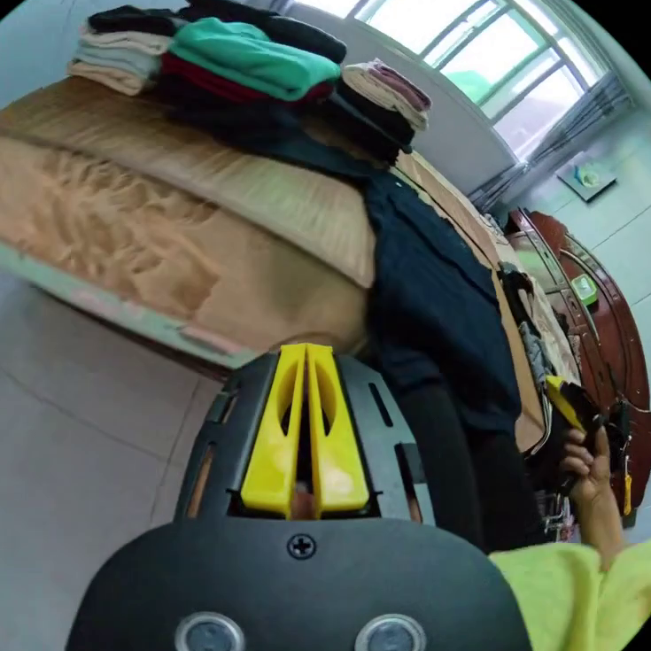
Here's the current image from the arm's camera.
1. Estimate depth: the spot at [291, 306]. No need to be exact. Don't use digits.
thirty-seven centimetres
2. At what distance from the camera does the spot at [136, 282] appear? No need to be exact. Don't use digits.
thirty-two centimetres
3. If I'm looking through this camera, how far away is the spot at [176, 147]? No need to be exact. Don't use digits.
thirty-two centimetres
4. Of the spot at [393, 167] and the spot at [282, 237], which one is farther from the camera?
the spot at [393, 167]
5. Which of these is closer to the viewer: the spot at [235, 450] or the spot at [326, 334]?
the spot at [235, 450]
6. The spot at [136, 282] from the spot at [282, 237], distance? No need to be exact. Don't use digits.
twenty-four centimetres
7. how far away is the spot at [291, 306] from the spot at [393, 167]
No need to be exact. Don't use digits.
ninety-four centimetres
